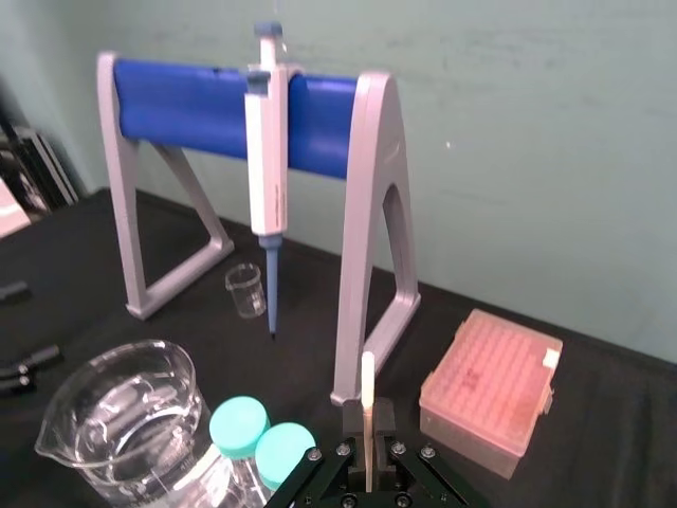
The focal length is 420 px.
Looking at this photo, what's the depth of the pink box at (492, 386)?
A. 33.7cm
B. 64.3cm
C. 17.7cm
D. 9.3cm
A
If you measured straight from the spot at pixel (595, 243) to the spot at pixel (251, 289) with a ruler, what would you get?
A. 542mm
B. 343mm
A
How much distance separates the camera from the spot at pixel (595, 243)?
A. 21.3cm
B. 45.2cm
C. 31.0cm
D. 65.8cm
D
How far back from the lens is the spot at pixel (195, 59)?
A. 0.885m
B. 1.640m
A
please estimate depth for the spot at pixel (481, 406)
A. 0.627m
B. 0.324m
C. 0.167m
B
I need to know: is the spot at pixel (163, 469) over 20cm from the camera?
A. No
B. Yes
B
